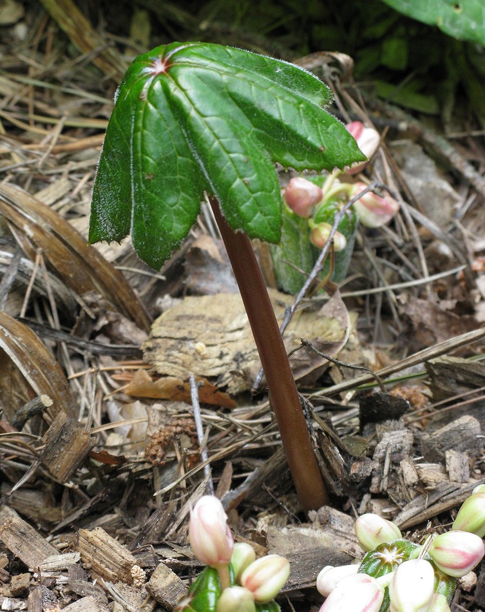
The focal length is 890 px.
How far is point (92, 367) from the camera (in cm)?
40.8
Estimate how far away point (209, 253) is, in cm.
44.8
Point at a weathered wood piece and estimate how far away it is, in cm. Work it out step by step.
Location: (233, 341)
Edge pixels: (142, 346), (345, 331)
Size in pixels = √((345 − 142)² + (346 − 331)²) = 204 px
Actual size ≈ 9.5 cm
Depth = focal length × actual size / size in pixels = 890 × 9.5 / 204 = 41.4 cm
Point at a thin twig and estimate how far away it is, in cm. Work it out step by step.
Location: (319, 266)
Edge pixels: (251, 390), (373, 181)
Size in pixels = √((373 − 251)² + (390 − 181)²) = 242 px
Actual size ≈ 10.8 cm
Depth = focal length × actual size / size in pixels = 890 × 10.8 / 242 = 39.7 cm
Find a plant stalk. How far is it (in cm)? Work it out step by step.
Location: (274, 367)
Edge pixels: (212, 197), (317, 506)
Size in pixels = √((317 − 212)² + (506 − 197)²) = 326 px
Actual size ≈ 11.6 cm
Depth = focal length × actual size / size in pixels = 890 × 11.6 / 326 = 31.7 cm
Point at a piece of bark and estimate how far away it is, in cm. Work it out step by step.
Location: (434, 503)
Edge pixels: (393, 522), (484, 480)
Size in pixels = √((484 − 393)² + (522 − 480)²) = 100 px
Actual size ≈ 3.8 cm
Depth = focal length × actual size / size in pixels = 890 × 3.8 / 100 = 33.8 cm
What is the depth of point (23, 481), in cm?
34.7
